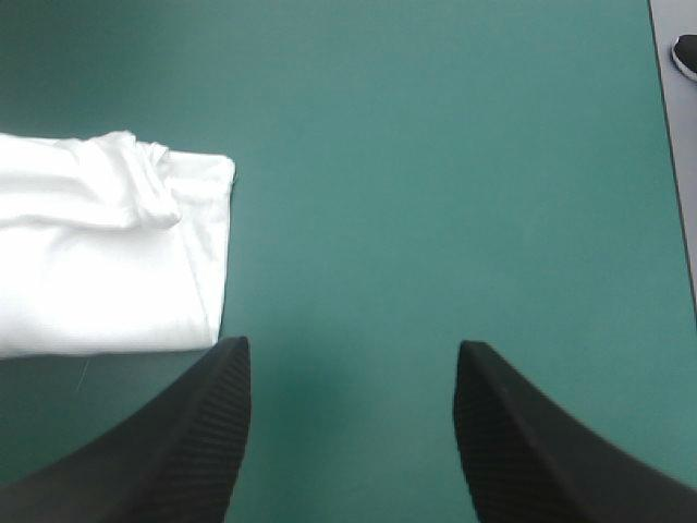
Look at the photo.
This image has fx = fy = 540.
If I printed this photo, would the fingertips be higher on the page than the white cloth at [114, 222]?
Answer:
no
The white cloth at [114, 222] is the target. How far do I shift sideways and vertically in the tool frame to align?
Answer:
left: 14.0 cm, down: 3.3 cm
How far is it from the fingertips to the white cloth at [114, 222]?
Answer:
24.7 cm
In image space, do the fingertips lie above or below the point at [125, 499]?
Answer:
above
